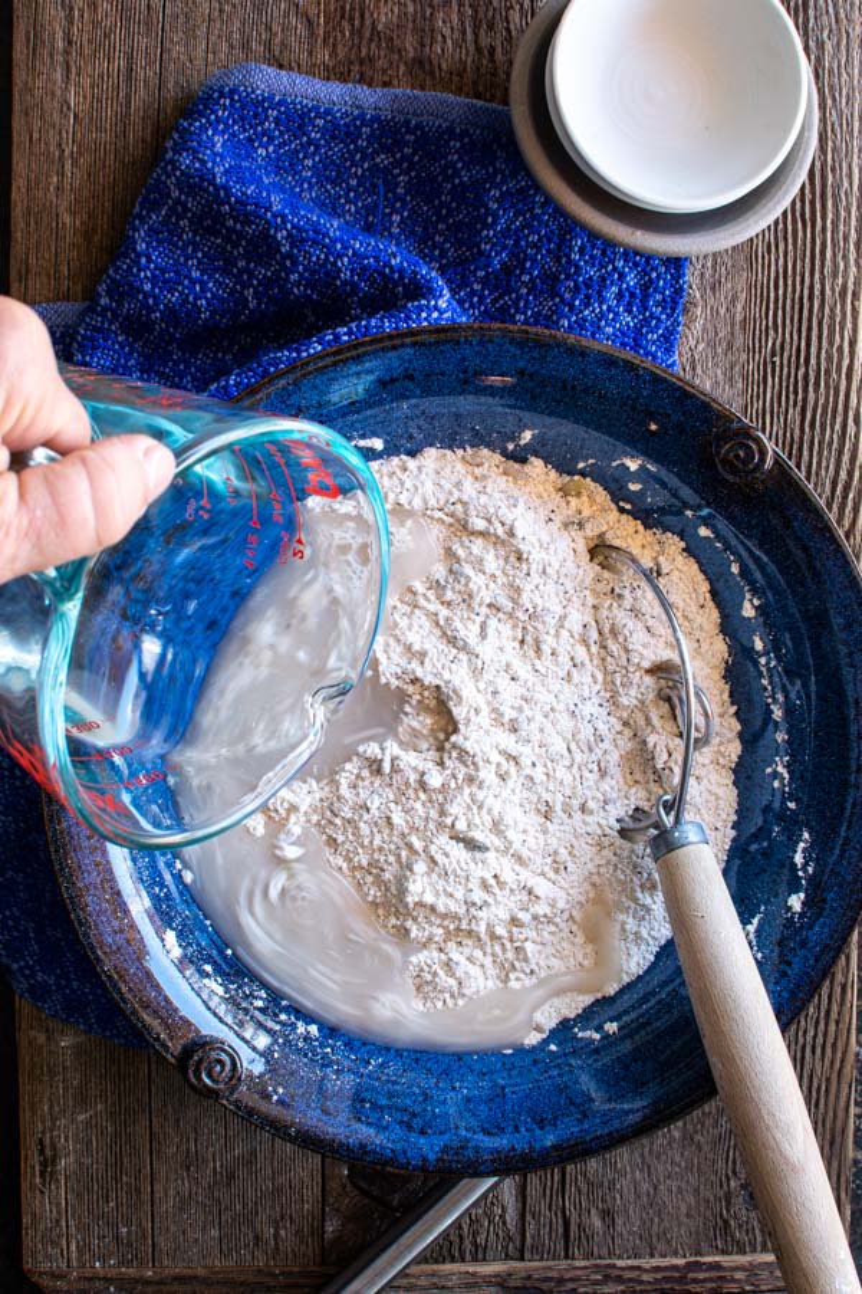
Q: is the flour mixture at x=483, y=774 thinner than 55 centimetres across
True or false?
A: True
